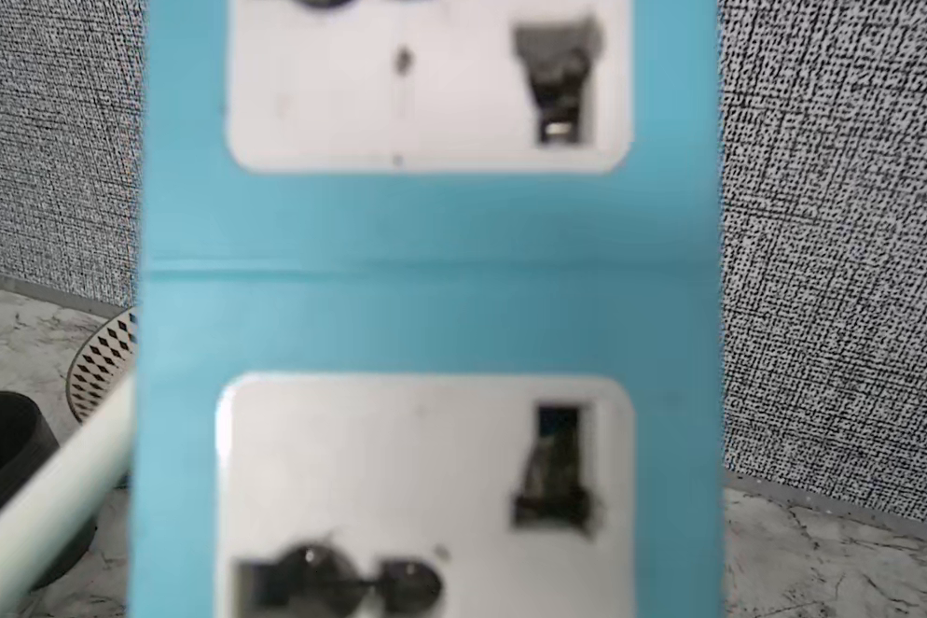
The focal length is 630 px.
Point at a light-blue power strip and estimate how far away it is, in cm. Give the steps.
Location: (408, 273)
Opposite edges: (138, 410), (719, 410)
Span in pixels = 719 - 138 = 581 px
Real span: about 5.5 cm
Distance from the camera = focal length * real span / span in pixels = 630 * 5.5 / 581 = 6.0 cm
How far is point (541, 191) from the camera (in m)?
0.061
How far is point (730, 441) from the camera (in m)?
0.468
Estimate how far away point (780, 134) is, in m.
0.355
